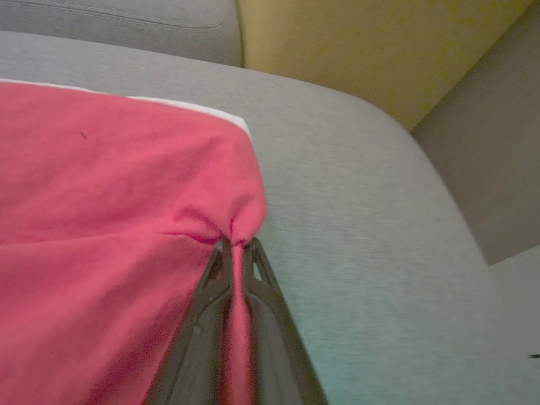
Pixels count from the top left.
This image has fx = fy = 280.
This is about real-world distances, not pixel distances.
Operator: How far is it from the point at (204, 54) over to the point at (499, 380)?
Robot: 44.9cm
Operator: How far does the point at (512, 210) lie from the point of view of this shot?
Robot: 43.0cm
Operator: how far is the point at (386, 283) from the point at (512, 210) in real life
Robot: 37.9cm
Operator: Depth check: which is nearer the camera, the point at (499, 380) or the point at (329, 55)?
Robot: the point at (499, 380)
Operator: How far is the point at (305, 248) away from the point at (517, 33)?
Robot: 46.4cm
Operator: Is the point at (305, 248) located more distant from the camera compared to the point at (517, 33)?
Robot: nope
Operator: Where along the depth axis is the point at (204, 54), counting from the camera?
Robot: 39.7cm
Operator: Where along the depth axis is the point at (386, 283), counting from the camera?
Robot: 17.3cm
